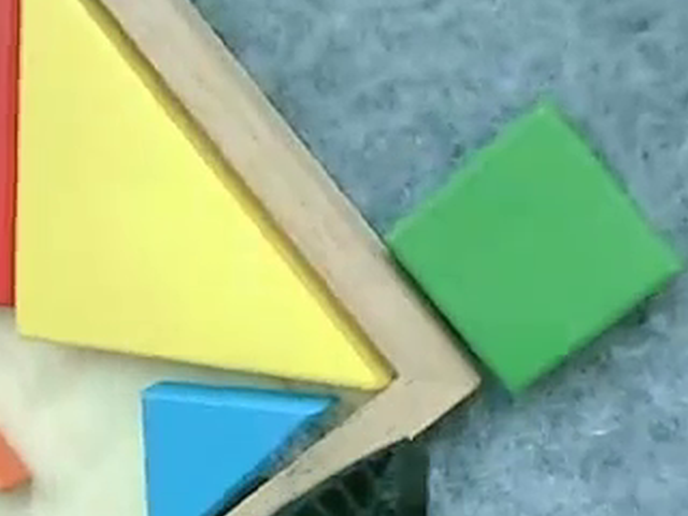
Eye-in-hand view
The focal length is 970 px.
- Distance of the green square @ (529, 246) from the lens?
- 156 millimetres
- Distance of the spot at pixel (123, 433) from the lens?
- 191 millimetres
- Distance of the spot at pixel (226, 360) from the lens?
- 174 millimetres
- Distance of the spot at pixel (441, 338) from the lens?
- 164 millimetres
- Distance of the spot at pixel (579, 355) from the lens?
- 164 millimetres
